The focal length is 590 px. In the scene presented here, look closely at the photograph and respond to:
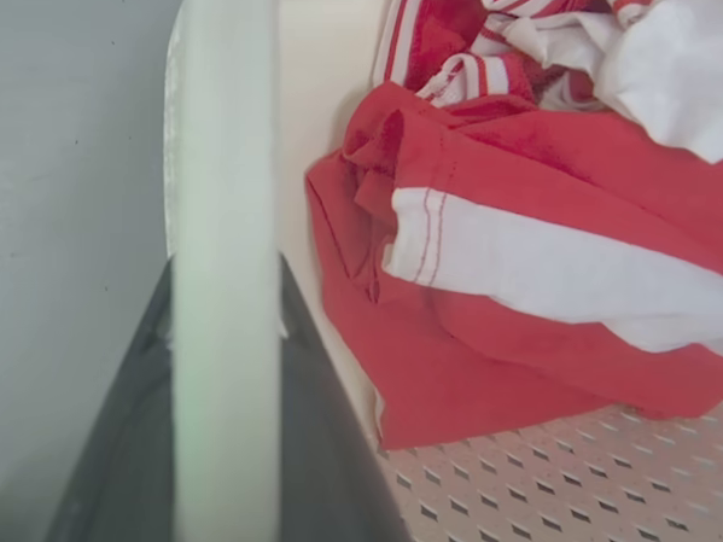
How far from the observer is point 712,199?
0.22 metres

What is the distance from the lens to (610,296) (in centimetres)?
21.4

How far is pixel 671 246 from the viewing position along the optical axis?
0.22m

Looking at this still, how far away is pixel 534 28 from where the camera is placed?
0.23 meters

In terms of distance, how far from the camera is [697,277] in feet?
0.72

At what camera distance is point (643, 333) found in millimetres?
228

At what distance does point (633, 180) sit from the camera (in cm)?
21.5

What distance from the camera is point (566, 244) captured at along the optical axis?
207mm

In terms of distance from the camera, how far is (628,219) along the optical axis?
212 millimetres
